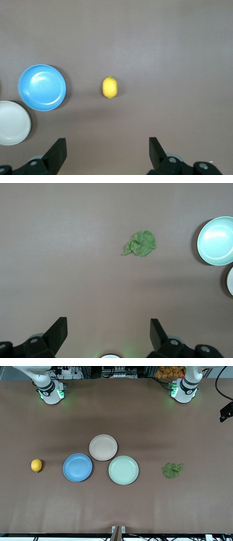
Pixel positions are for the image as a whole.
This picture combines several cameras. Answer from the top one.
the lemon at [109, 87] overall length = 9.0 centimeters
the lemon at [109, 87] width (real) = 6.4 centimeters
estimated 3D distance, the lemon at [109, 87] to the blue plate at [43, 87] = 29.6 centimeters
